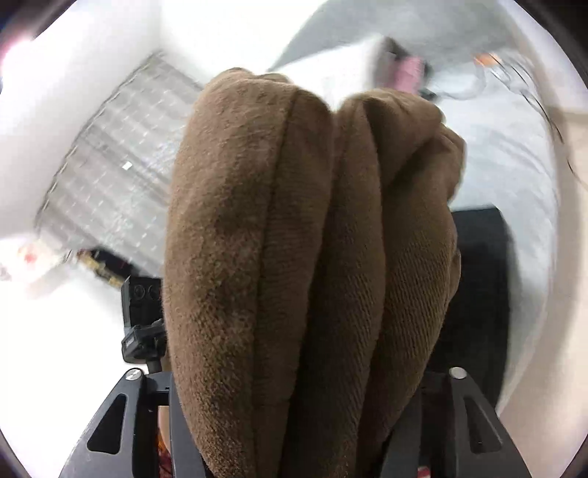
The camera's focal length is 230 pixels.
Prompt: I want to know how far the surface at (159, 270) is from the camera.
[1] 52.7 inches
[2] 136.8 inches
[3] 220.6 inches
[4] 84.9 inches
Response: [4]

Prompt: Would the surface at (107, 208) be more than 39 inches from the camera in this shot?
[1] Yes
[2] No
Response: [1]

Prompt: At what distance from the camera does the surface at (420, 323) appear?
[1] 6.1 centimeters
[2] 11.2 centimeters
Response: [1]

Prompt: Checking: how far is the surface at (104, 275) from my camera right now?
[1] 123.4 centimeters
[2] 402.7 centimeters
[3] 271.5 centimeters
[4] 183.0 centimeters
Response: [4]

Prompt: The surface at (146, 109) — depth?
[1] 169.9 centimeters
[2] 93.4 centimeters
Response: [1]

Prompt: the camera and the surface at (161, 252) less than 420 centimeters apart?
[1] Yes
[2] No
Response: [1]

